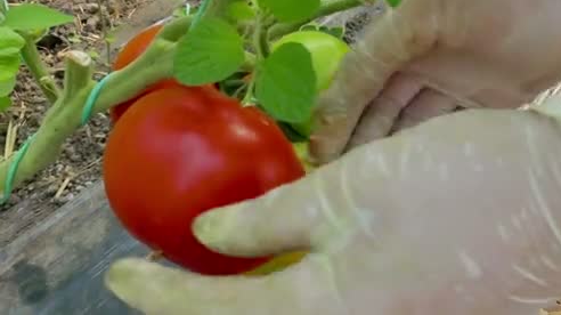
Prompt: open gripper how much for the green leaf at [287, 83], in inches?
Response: 0.9 in.

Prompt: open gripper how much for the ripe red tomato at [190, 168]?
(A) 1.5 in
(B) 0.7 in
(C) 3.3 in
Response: (C)

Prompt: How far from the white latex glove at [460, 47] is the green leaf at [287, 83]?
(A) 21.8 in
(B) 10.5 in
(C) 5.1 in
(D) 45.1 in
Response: (C)

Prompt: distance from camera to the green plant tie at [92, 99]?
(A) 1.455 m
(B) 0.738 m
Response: (B)

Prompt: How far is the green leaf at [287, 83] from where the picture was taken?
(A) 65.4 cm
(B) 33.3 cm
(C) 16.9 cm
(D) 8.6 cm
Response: (A)

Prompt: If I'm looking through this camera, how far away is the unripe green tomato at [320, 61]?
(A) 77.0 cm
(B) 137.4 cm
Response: (A)

